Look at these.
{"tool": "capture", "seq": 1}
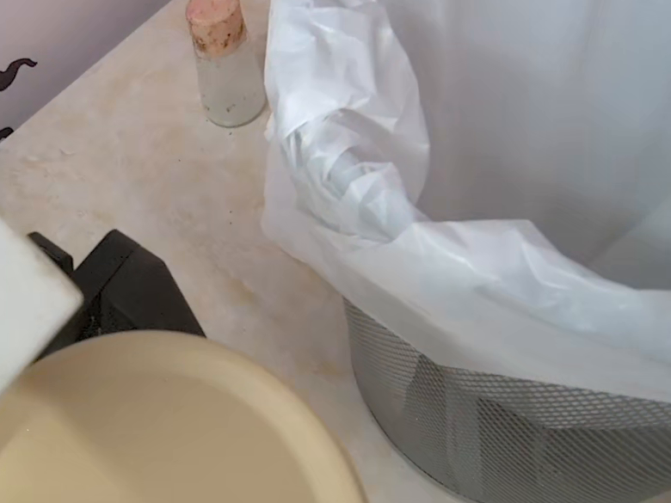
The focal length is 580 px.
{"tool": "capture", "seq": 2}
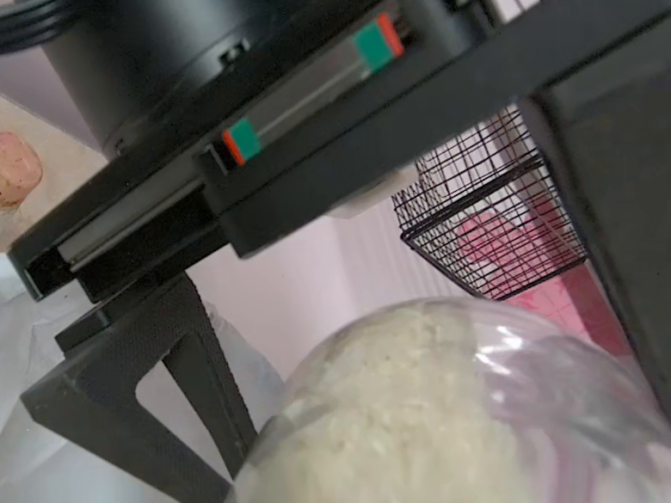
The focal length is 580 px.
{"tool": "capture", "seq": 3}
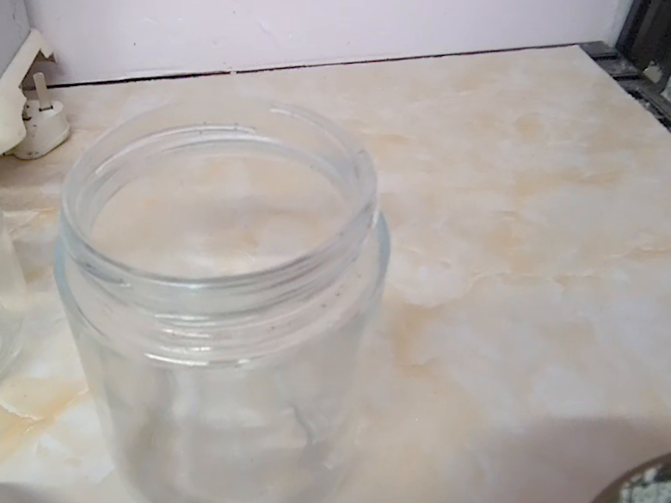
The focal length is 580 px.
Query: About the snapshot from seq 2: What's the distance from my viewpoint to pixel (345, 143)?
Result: The depth is 9 centimeters.
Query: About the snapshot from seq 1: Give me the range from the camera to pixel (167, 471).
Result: 9 centimeters or so.
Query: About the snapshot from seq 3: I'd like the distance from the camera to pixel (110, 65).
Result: Approximately 45 centimeters.
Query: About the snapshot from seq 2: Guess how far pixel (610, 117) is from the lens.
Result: It's about 9 centimeters away.
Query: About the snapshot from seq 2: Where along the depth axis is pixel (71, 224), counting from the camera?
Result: About 10 centimeters.
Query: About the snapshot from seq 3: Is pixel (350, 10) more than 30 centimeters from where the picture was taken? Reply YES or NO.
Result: YES.
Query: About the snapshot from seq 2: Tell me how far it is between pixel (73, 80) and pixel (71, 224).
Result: About 3 centimeters, straight-line.
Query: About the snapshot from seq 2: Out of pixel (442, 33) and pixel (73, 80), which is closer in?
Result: Pixel (442, 33) is in front.
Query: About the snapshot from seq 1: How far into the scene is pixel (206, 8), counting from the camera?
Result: Its depth is about 51 centimeters.
